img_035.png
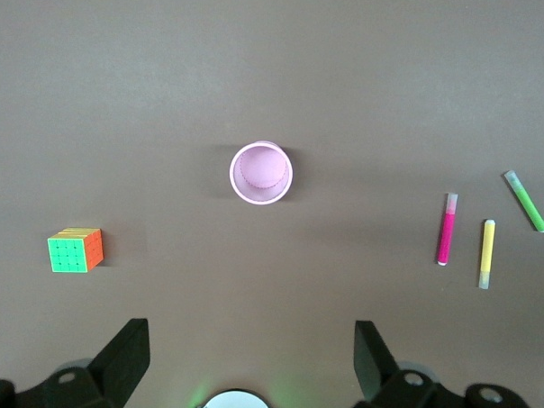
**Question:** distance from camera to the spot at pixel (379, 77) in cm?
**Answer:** 56.0cm

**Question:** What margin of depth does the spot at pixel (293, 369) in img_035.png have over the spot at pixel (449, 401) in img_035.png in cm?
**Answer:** 58.7cm

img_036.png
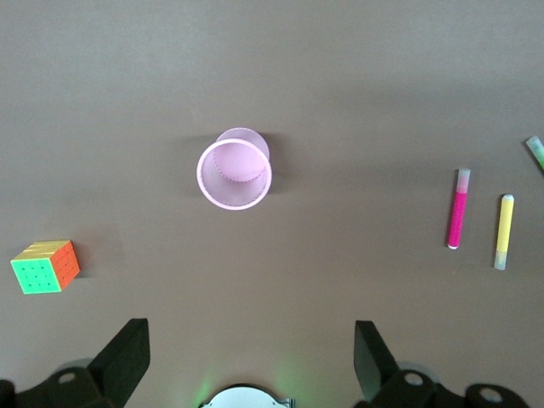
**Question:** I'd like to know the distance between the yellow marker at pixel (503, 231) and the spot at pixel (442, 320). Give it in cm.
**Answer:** 19.0cm

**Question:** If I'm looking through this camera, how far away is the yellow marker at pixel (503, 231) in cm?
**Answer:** 55.1cm

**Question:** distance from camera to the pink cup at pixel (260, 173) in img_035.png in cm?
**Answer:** 59.1cm

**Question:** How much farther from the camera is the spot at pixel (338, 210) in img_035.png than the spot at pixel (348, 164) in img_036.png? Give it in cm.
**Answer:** 9.6cm

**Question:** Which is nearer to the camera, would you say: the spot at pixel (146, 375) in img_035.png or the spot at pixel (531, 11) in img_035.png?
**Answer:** the spot at pixel (531, 11) in img_035.png

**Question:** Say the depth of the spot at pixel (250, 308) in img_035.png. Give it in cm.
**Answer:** 65.5cm

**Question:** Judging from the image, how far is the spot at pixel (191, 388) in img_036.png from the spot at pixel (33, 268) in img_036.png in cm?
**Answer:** 37.3cm

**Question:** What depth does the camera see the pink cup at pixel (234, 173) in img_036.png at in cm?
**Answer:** 51.5cm

